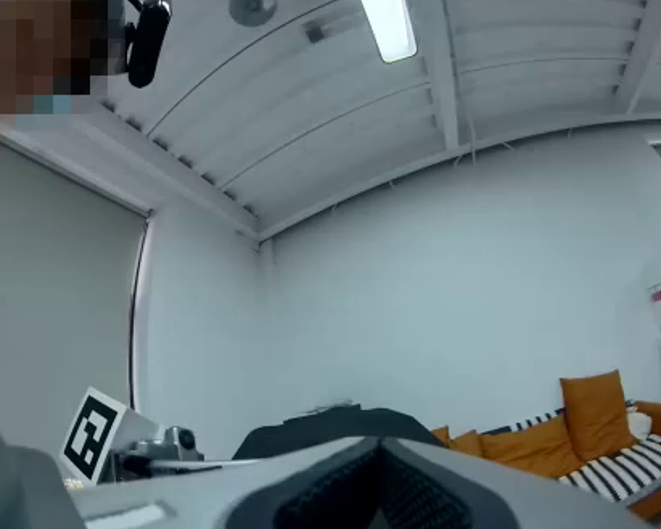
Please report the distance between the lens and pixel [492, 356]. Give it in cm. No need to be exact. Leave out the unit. 126
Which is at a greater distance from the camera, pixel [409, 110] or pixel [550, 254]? pixel [409, 110]
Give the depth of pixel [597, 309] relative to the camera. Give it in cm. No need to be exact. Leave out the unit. 101
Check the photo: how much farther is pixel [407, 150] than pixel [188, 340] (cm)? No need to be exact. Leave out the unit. 52
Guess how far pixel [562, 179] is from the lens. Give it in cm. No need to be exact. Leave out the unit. 147
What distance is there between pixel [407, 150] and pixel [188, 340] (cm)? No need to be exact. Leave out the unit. 218
